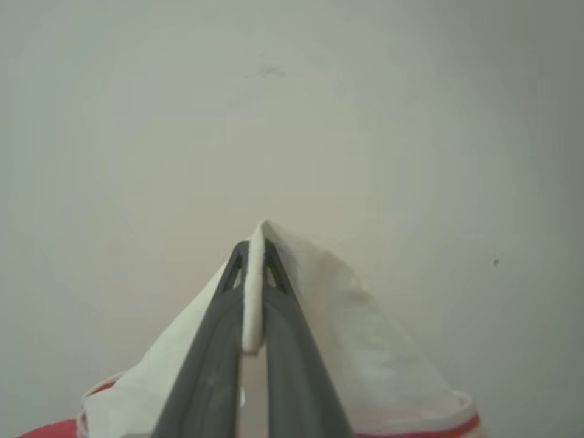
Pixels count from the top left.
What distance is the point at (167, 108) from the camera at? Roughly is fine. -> 35 cm.
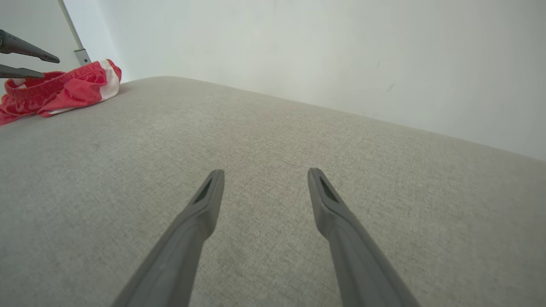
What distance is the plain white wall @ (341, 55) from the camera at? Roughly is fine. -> 42 cm.
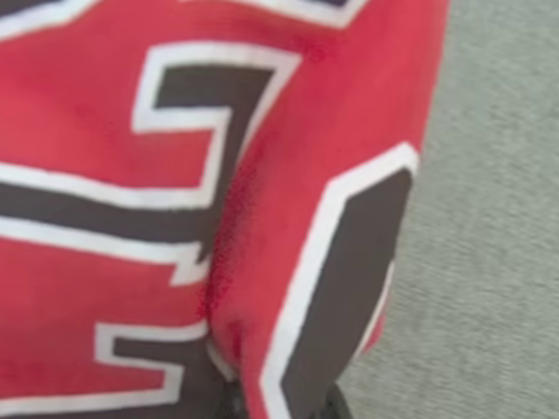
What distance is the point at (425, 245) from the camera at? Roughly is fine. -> 17 cm.
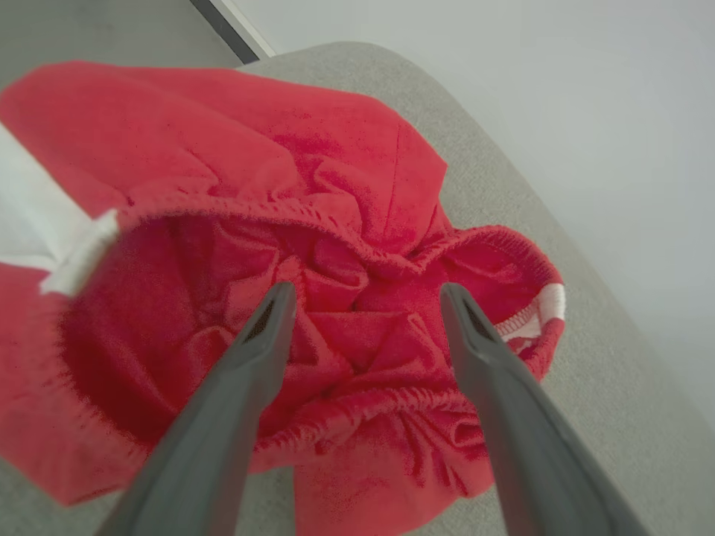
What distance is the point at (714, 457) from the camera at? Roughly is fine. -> 32 cm.
